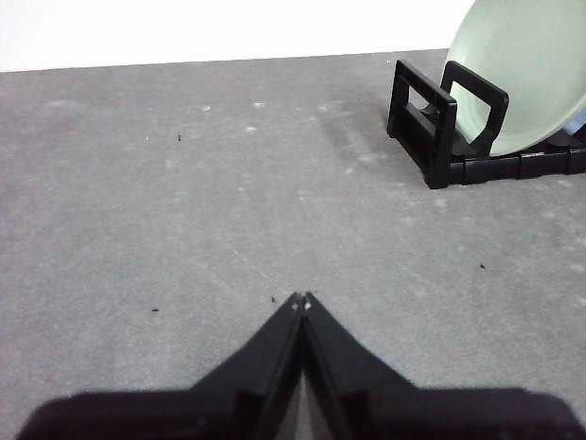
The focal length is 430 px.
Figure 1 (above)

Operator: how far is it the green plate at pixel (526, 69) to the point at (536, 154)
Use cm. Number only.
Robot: 7.9
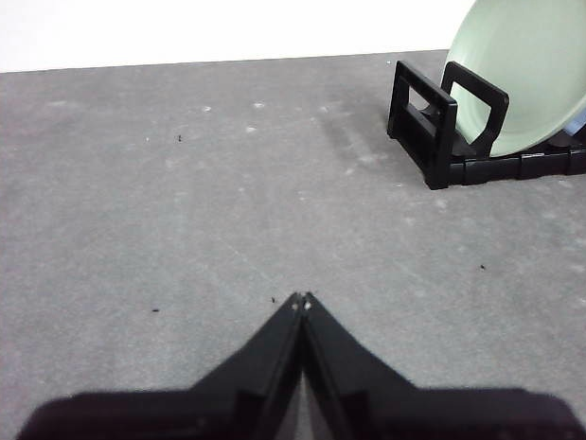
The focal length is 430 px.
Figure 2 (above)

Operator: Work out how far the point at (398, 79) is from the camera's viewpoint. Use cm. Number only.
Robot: 43.6
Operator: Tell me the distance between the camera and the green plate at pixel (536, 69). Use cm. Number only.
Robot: 38.0
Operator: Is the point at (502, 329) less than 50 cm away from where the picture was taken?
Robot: yes
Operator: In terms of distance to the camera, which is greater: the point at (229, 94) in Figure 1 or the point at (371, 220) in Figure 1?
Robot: point at (229, 94) in Figure 1
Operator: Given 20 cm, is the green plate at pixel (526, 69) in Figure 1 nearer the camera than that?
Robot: no
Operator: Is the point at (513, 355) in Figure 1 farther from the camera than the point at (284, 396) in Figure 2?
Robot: yes
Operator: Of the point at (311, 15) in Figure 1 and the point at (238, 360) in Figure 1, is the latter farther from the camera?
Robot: no
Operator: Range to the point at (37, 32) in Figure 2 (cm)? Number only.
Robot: 62.3
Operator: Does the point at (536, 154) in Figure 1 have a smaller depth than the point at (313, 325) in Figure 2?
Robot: no
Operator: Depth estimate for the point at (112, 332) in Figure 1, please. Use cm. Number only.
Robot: 25.4
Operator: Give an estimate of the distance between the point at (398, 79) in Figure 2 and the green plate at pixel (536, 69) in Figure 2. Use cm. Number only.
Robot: 12.3
